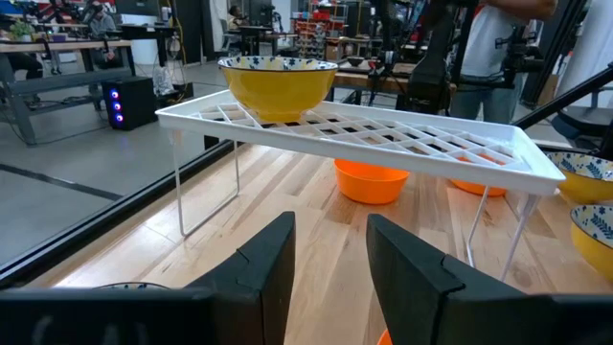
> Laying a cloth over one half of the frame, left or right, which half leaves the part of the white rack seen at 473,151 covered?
right
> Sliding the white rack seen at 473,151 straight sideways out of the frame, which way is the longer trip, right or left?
left
